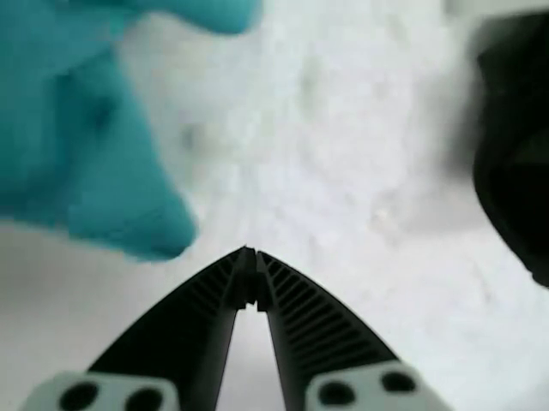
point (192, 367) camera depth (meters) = 0.081
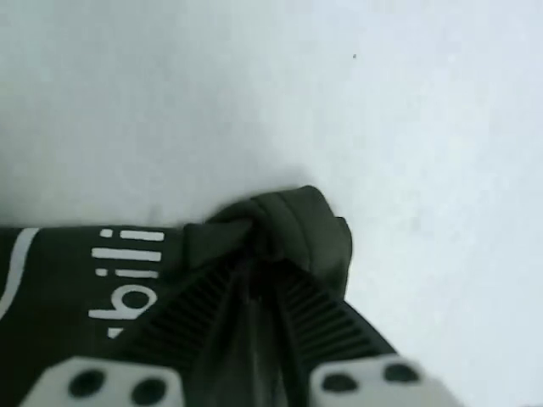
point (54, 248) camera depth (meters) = 0.115
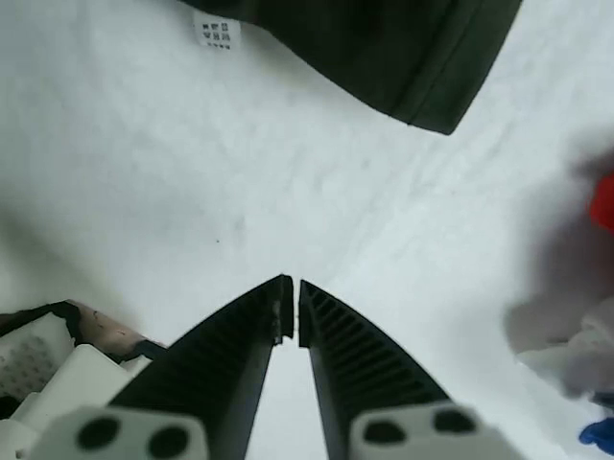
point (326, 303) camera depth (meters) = 0.123
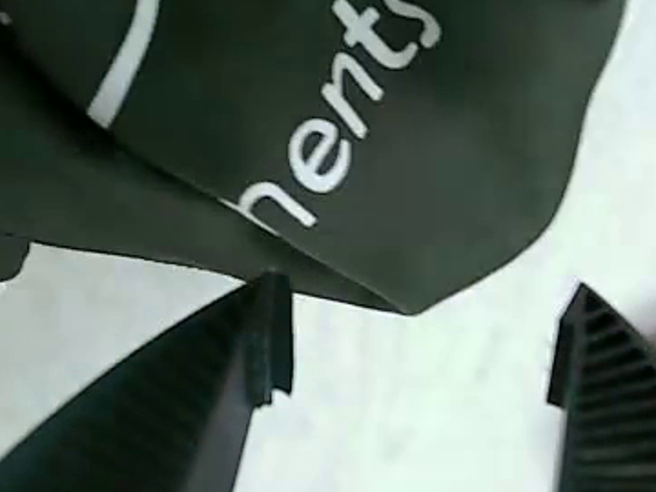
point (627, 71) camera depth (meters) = 0.184
